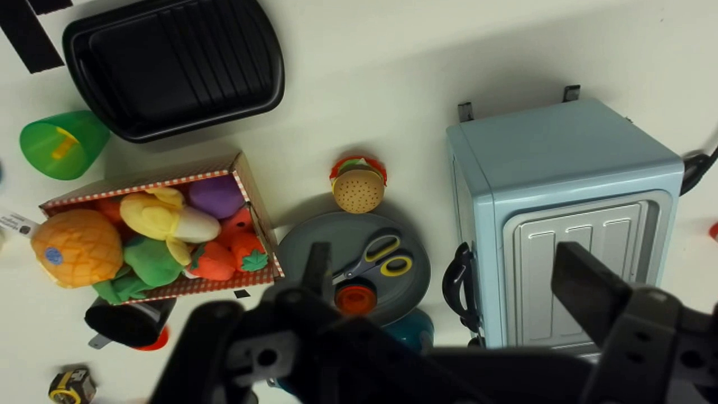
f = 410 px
pixel x=22, y=113 camera range:
552 millimetres
lens-to-black tray seen at x=179, y=62 distance:
510 millimetres
pixel x=250, y=122 camera distance:
557 millimetres
camera-to-pixel x=477, y=46 distance:
503 millimetres
distance the toy burger seen at x=359, y=188 to the black tray seen at x=179, y=62:
272 millimetres
pixel x=258, y=111 behind pixel x=255, y=322 (depth):
409 millimetres
spatial distance the green cup seen at x=84, y=134 to pixel x=255, y=322:
519 millimetres
